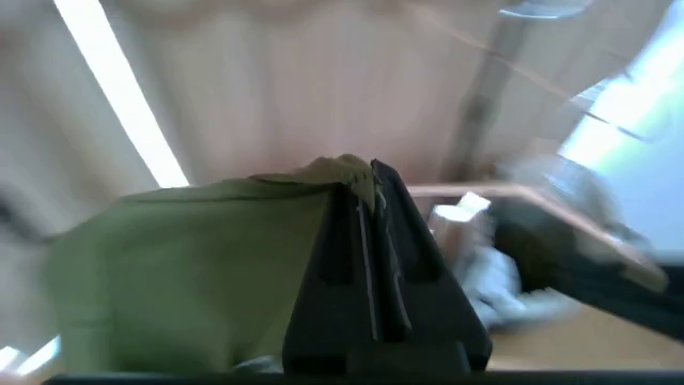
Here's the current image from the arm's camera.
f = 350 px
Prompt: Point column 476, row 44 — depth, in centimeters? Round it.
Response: 70 centimeters from the camera.

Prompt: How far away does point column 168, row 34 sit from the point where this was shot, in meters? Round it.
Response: Around 0.53 meters.

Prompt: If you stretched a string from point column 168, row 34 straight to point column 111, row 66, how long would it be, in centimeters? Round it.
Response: Around 10 centimeters.

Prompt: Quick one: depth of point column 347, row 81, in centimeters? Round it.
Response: I'd say 68 centimeters.

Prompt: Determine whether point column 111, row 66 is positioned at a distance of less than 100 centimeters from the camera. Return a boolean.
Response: true

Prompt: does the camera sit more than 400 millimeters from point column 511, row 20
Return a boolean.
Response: true

